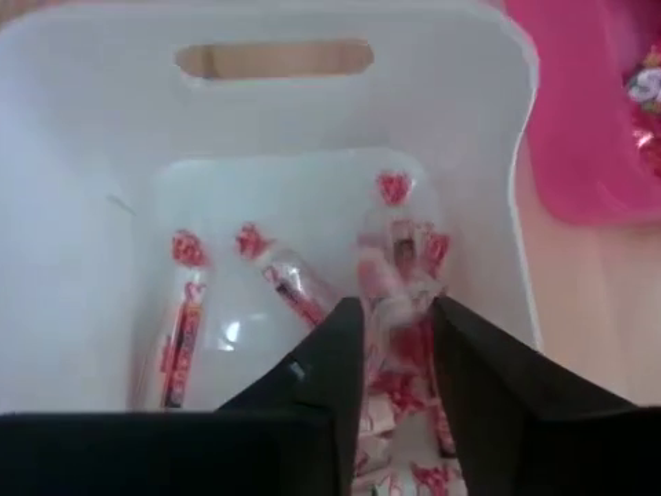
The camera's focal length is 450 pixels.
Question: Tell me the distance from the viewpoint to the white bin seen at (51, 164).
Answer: 5.0 in

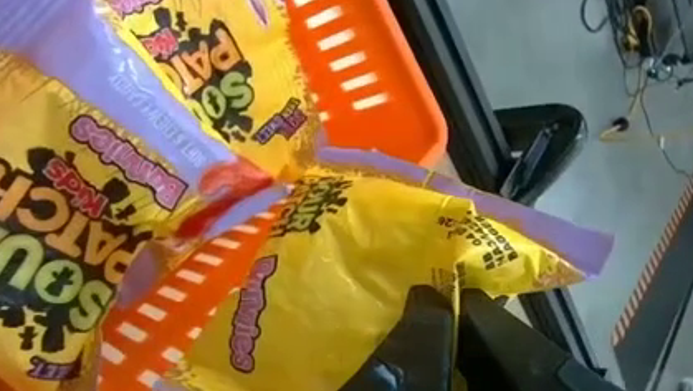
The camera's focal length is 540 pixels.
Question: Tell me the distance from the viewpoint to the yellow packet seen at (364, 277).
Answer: 4.3 in

